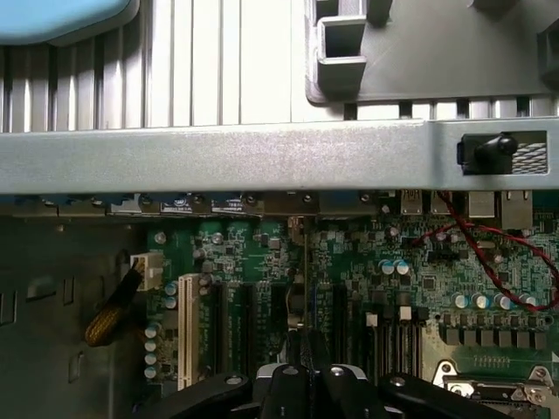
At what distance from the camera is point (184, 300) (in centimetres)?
22.7

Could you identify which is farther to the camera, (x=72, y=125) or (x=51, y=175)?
(x=72, y=125)

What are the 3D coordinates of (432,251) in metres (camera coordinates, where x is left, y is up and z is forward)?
(-0.098, -0.024, 0.218)

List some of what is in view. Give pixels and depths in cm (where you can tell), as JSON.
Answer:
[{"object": "red cable", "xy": [483, 259]}, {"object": "case", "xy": [263, 157], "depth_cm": 8.4}]

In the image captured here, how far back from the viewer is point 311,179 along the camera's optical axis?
83 millimetres

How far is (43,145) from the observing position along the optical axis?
90 mm

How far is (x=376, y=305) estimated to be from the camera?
0.22m

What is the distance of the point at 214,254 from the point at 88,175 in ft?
0.51

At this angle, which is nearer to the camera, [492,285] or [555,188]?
[555,188]

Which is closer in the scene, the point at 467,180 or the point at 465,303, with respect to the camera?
the point at 467,180

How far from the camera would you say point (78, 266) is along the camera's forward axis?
0.612 feet

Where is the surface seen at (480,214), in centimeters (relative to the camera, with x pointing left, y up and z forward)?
(-11.5, 0.0, 19.4)

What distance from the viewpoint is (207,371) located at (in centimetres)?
23.4

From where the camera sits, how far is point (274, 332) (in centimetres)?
23.4

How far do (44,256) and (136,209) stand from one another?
0.07m

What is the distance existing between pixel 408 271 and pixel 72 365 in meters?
0.20

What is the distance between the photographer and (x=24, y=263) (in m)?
0.15

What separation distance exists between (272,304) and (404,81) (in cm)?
18.1
